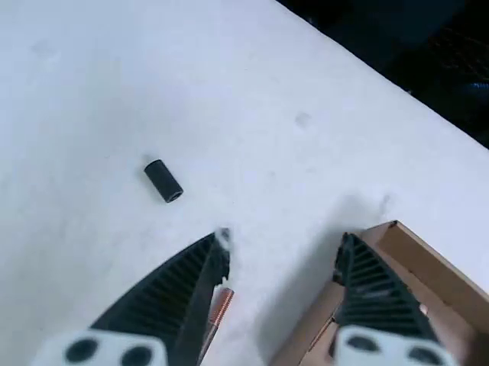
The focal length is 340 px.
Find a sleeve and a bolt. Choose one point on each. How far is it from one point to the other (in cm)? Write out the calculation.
Sleeve: pixel (162, 181), depth ~ 27.1 cm
Bolt: pixel (220, 306), depth ~ 26.0 cm
Gap across the image ~ 10.5 cm
Depth gap = 27.1 - 26.0 = 1.1 cm
Distance = sqrt(gap across the image**2 + depth gap**2) = sqrt(10.5**2 + 1.1**2) = 10.6 cm
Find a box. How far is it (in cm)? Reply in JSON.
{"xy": [416, 278], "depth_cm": 28.1}
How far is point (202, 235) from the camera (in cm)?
27.6
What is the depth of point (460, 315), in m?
0.28
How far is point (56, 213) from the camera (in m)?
0.27
